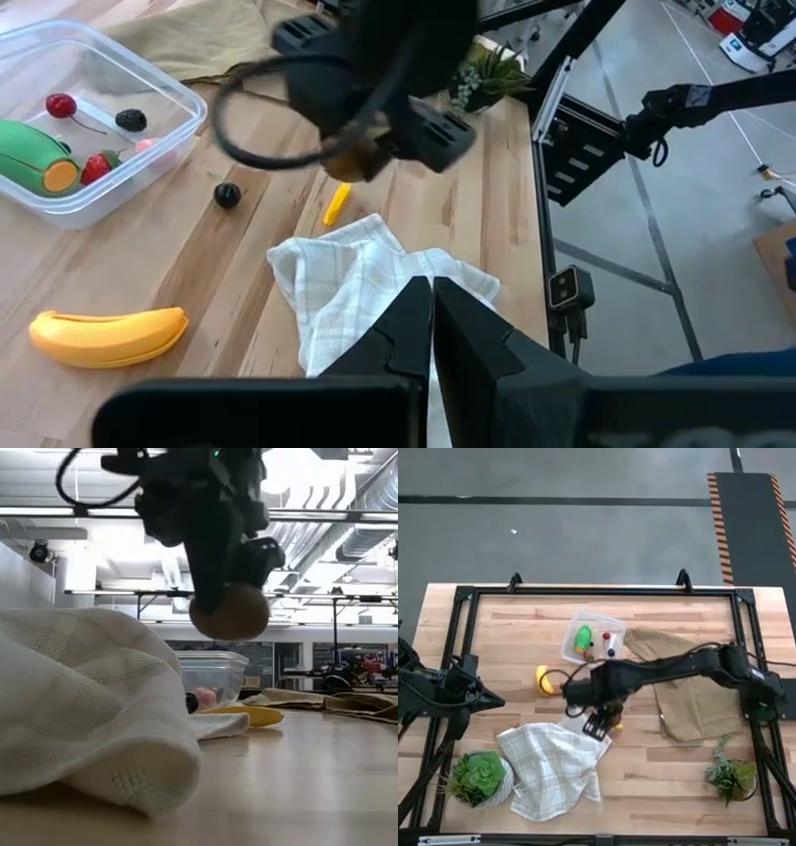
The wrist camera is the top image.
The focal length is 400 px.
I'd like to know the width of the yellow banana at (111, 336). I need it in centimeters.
approximately 3.6cm
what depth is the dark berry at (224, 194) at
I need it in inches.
approximately 15.6in
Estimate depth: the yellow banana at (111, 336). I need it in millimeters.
approximately 284mm
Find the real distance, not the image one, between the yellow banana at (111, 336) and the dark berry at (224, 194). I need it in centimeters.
approximately 16.0cm
